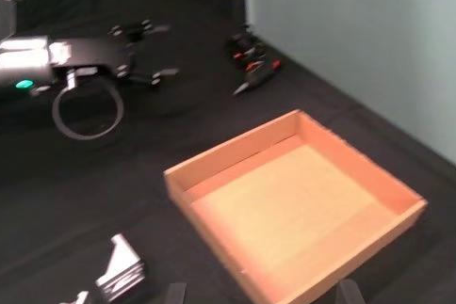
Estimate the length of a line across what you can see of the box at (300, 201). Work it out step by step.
Actual span ~ 20.6 cm
Edges: (246, 132), (354, 270)
Apparent span = sqrt((354 - 246)**2 + (270 - 132)**2) = 175 px
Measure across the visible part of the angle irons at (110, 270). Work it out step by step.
Actual span ~ 4.2 cm
Edges: (95, 281), (136, 253)
Apparent span = sqrt((136 - 95)**2 + (281 - 253)**2) = 50 px
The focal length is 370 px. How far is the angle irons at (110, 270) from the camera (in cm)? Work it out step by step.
Depth = focal length * actual span / apparent span = 370 * 4.2 / 50 = 31.1 cm
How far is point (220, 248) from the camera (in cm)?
36.1
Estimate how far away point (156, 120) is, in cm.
55.0
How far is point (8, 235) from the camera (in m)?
0.403
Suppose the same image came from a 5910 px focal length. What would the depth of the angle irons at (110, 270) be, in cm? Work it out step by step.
Depth = focal length * actual span / apparent span = 5910 * 4.2 / 50 = 496.4 cm
